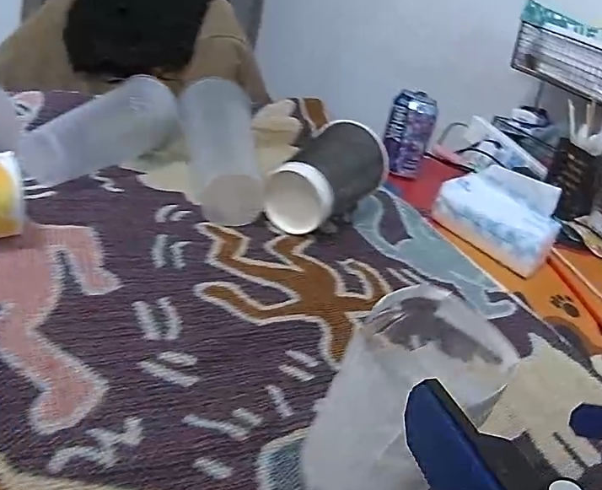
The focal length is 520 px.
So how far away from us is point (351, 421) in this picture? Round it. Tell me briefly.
Somewhere near 20 cm.
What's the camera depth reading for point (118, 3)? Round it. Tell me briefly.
Somewhere near 96 cm.
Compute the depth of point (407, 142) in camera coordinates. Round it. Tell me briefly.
I'd say 69 cm.
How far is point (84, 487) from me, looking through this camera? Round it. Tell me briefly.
Roughly 20 cm from the viewpoint.
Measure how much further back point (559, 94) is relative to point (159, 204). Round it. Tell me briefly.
My estimate is 53 cm.
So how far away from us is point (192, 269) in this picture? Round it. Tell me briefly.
The depth is 38 cm.
